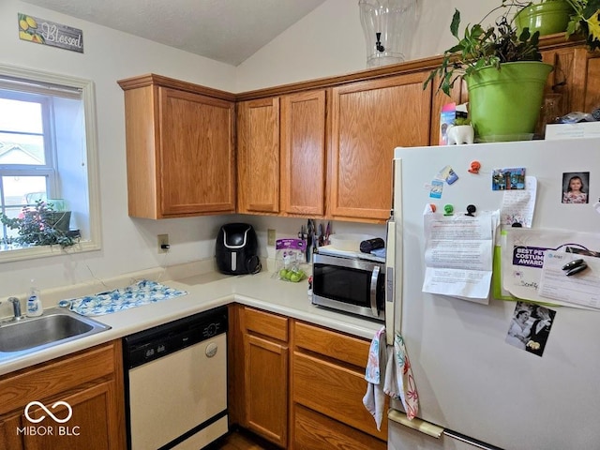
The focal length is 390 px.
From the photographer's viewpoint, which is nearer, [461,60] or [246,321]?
[461,60]

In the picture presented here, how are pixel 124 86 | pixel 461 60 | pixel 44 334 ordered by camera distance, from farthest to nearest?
1. pixel 124 86
2. pixel 44 334
3. pixel 461 60

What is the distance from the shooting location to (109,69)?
7.20 ft

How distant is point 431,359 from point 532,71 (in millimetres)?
1031

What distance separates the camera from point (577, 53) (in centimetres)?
142

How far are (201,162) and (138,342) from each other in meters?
1.11

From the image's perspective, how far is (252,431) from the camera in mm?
2268

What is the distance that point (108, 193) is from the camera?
2.24 meters

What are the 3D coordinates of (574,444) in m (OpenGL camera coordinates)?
(0.82, -0.66, -1.17)

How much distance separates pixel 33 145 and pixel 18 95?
0.25 metres

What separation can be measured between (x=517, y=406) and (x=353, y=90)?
1563 mm

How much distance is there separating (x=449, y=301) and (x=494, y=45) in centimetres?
88

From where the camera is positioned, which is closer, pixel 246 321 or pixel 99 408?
pixel 99 408

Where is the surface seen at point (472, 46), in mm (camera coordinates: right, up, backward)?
(591, 610, -1335)

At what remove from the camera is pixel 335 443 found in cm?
190

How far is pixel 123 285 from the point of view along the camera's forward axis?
2.32m

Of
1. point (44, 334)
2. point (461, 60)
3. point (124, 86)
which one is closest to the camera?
point (461, 60)

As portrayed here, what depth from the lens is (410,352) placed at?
1440 millimetres

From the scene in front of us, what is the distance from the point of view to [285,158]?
2.36m

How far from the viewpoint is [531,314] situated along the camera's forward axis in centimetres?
119

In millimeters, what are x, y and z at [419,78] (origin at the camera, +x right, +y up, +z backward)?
(560, 687, -1830)

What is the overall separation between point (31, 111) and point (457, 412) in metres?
2.40

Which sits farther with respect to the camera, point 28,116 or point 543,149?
point 28,116
